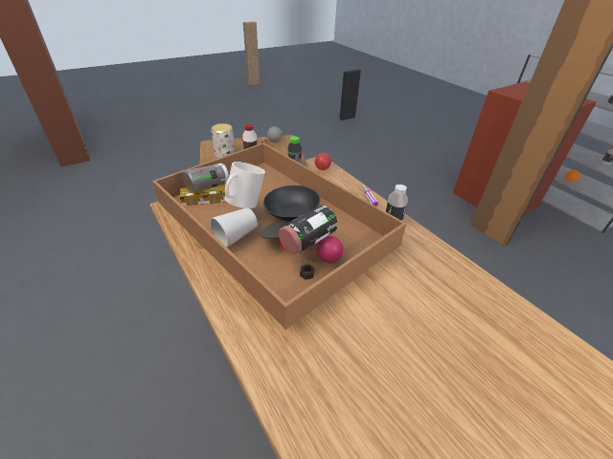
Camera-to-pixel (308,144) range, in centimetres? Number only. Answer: 280
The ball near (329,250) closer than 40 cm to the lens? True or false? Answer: False
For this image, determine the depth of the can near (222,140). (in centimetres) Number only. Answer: 122
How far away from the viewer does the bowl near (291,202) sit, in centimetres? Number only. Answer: 103
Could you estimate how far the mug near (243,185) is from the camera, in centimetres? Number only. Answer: 89
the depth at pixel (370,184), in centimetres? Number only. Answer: 236
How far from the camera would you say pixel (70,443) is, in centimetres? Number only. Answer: 110
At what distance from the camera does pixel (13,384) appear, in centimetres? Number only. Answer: 124
